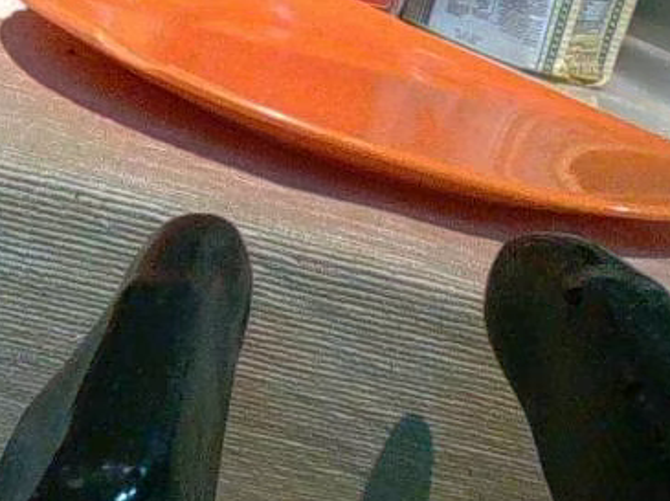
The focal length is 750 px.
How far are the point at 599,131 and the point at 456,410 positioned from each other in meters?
0.16

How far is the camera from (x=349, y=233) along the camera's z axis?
5.51 inches

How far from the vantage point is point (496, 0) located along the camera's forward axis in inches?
18.48

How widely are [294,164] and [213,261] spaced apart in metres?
0.07

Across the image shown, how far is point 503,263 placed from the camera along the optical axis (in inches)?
4.01

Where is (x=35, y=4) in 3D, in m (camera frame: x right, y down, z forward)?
(-0.063, -0.052, 0.152)

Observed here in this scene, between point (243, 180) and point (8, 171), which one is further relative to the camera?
point (243, 180)

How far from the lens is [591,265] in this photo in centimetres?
8.6

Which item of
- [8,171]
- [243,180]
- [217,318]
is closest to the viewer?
[217,318]

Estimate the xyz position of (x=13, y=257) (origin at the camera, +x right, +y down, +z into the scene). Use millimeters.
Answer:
(-57, 1, 130)

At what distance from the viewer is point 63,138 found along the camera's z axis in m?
0.14

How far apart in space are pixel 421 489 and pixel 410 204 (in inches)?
2.32

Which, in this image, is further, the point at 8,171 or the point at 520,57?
the point at 520,57

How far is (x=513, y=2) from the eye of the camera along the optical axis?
46.0 cm

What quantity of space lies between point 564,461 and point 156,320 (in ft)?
0.16

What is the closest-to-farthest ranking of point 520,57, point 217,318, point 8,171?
point 217,318
point 8,171
point 520,57

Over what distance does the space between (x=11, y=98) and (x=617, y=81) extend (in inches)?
18.60

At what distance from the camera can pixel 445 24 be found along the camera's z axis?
1.653 ft

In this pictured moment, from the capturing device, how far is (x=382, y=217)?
151mm

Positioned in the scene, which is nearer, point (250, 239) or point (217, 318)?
point (217, 318)

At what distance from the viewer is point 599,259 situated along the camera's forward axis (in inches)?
3.42

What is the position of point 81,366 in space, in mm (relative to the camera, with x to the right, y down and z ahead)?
(-24, 11, 69)
